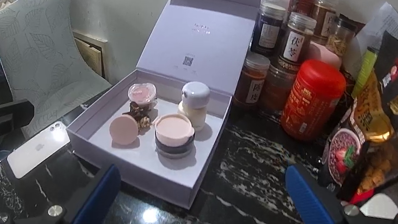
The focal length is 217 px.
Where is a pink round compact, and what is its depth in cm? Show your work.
Position in the image: (123, 129)
Opposite edges: (119, 116), (129, 144)
Apparent size = √((129 - 119)² + (144 - 116)²) = 30 px
Physical size ≈ 5.1 cm
Depth = focal length · physical size / apparent size = 217 · 5.1 / 30 = 36.9 cm
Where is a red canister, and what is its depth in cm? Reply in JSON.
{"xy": [311, 99], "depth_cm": 37.2}
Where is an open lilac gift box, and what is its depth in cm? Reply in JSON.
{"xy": [148, 182], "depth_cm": 28.2}
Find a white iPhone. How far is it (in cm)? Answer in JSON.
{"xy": [39, 150], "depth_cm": 30.7}
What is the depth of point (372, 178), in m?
0.243
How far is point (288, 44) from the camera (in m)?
0.422
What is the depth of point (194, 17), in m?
0.478
